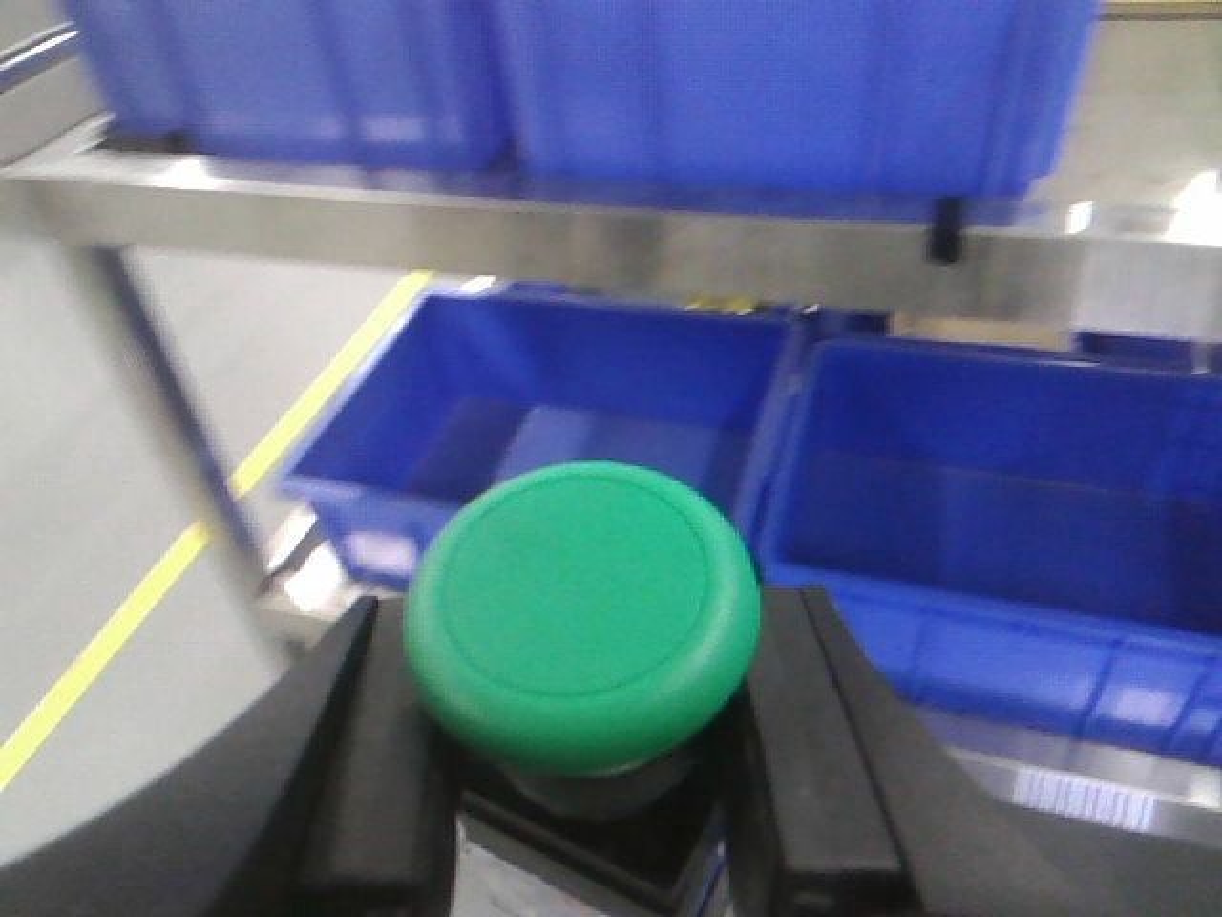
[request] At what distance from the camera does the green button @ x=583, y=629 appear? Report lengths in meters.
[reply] ~0.095 m
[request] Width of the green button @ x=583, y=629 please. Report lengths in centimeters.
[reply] ~3.7 cm
